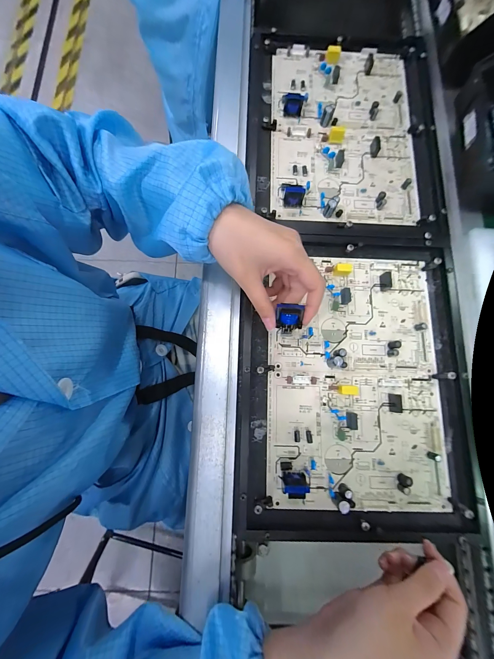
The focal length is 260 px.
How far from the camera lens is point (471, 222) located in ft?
1.088

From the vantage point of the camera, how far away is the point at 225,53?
0.473m

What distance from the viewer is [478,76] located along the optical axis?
0.971 ft

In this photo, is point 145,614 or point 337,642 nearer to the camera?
point 337,642

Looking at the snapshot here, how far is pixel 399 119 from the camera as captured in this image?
37.5 cm

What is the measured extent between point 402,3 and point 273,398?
746 millimetres

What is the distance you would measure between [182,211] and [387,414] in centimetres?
30.0

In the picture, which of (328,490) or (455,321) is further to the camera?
(455,321)

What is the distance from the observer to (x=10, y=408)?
0.167 metres

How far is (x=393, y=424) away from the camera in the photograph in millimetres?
296

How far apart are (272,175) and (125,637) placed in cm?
50.3

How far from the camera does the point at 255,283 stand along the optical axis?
0.767 ft

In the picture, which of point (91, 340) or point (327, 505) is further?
point (327, 505)

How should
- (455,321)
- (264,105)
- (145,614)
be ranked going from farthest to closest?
1. (264,105)
2. (455,321)
3. (145,614)

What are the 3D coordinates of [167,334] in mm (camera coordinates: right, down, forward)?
(-134, 9, 435)

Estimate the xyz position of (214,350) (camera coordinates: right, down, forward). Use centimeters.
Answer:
(-3.8, 2.4, 29.9)

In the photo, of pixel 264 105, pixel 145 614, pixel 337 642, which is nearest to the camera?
pixel 337 642

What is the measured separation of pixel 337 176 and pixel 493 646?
0.552 metres

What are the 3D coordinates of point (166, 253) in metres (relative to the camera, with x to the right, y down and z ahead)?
(-0.091, -0.086, 0.293)

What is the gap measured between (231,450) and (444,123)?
1.725 feet

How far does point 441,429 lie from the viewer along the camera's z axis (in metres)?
0.295

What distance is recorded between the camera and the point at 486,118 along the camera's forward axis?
0.321 metres

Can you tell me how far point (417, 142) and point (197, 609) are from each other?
0.615 m
